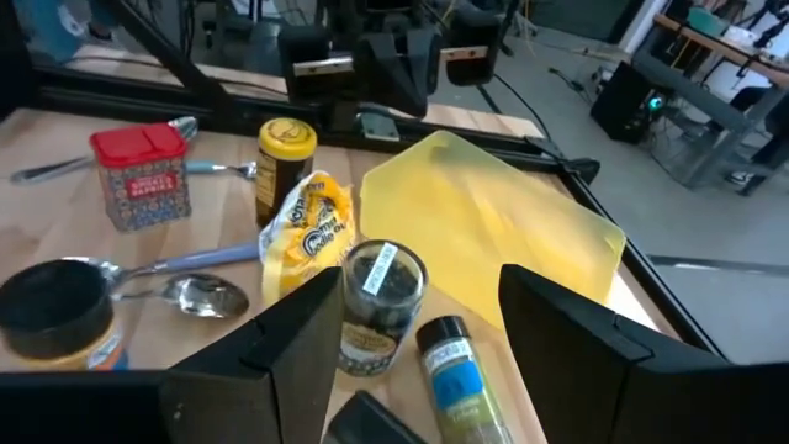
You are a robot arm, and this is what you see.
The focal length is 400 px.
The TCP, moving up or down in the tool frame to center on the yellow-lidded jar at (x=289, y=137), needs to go 0.1 centimeters up.
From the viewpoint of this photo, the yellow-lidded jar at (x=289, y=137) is 34.3 centimeters away.
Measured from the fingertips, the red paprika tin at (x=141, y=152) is 31.2 centimeters away.
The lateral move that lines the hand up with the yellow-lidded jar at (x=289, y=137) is 10.0 centimeters left.
